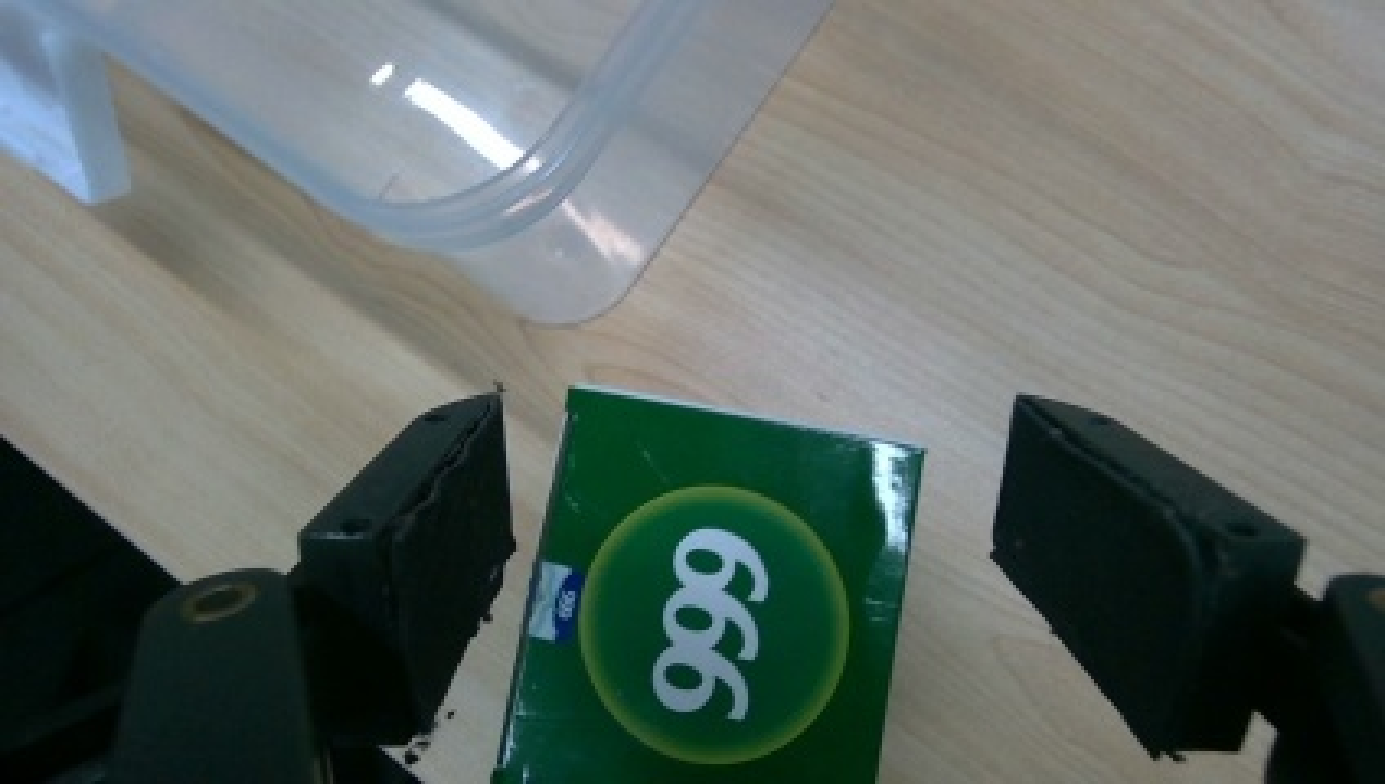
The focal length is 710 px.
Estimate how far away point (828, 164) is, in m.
0.232
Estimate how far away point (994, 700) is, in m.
0.204
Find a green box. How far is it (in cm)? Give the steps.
Pixel: (723, 563)
Edge pixels: (533, 581), (893, 647)
Apparent size = √((893 − 533)² + (647 − 581)²) = 366 px
Real size ≈ 7.2 cm
Distance from the camera = focal length × real size / apparent size = 710 × 7.2 / 366 = 14.0 cm
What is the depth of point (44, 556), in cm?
26.0
